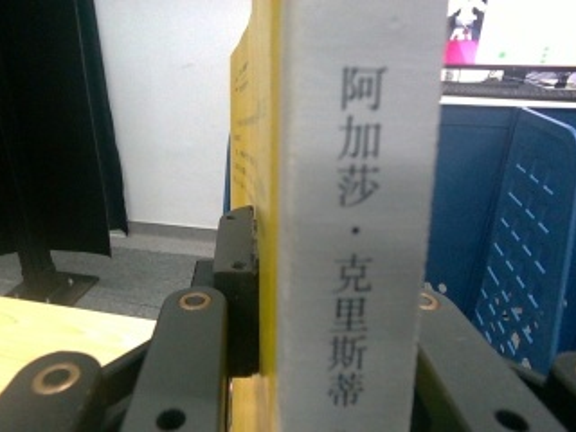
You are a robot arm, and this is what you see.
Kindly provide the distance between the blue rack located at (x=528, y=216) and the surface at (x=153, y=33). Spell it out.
one hundred seventy centimetres

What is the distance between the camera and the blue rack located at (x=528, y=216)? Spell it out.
twenty-three centimetres

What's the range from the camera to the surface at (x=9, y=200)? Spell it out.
one hundred thirty-three centimetres

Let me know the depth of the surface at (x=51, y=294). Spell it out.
one hundred fifty-one centimetres

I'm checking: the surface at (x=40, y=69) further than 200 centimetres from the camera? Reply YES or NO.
NO

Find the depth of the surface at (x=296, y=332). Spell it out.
five centimetres

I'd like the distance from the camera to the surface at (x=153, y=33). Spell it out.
one hundred fifty-eight centimetres

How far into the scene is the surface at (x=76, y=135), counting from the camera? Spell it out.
one hundred twenty-five centimetres

